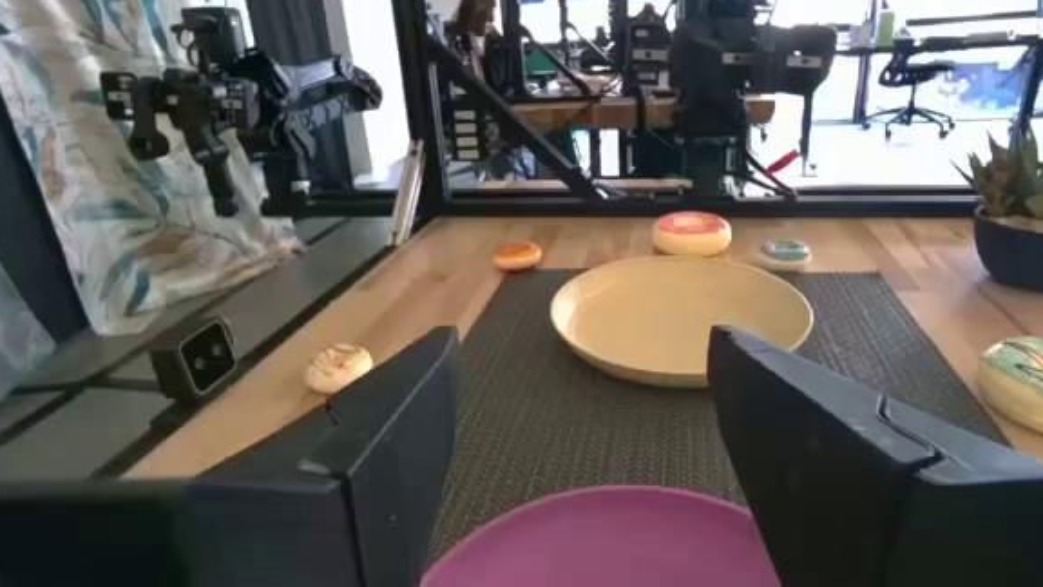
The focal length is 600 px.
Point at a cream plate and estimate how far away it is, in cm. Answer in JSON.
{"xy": [638, 312], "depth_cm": 49.2}
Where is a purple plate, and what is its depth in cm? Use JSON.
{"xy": [621, 535], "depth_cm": 28.4}
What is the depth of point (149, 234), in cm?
239.9
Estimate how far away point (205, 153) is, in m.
0.687
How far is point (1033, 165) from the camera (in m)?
0.496
